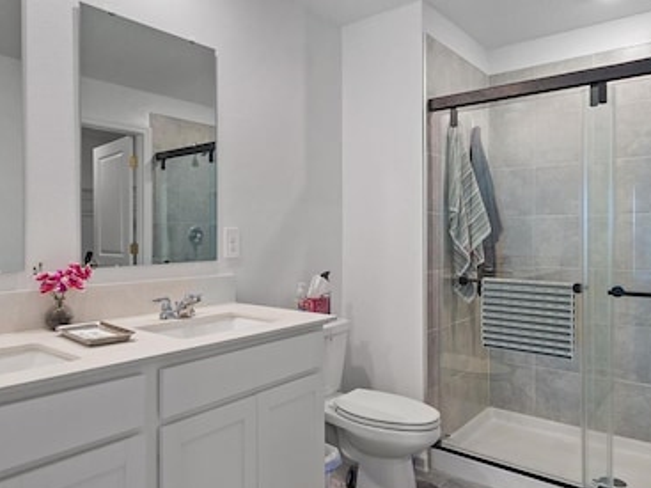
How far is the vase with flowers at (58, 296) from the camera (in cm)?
158.2
